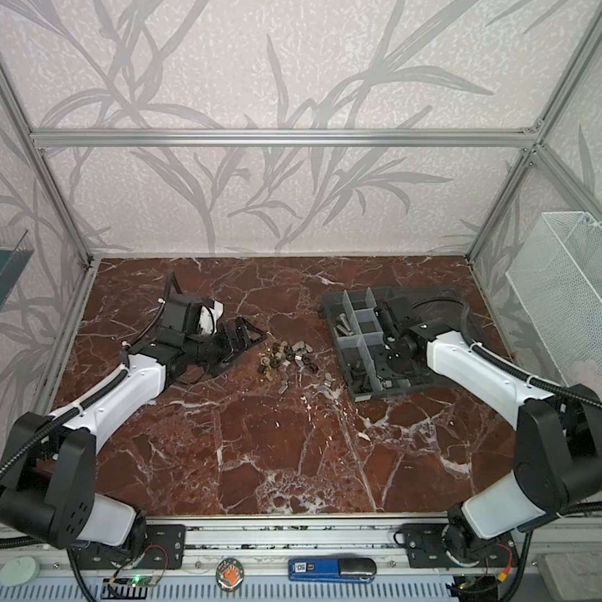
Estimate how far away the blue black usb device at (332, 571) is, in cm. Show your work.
Edges: (287, 571), (377, 571)
Physical size: about 15.1 cm
Size in pixels = 377 - 287 = 90 px
Focal length: about 410 px
Depth = focal length * physical size / size in pixels = 410 * 15.1 / 90 = 68.8 cm
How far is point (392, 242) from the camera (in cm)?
126.3
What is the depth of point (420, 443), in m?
0.884
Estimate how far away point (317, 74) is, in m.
0.883
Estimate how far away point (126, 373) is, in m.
0.566
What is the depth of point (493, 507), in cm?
58.8
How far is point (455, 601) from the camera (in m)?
0.706
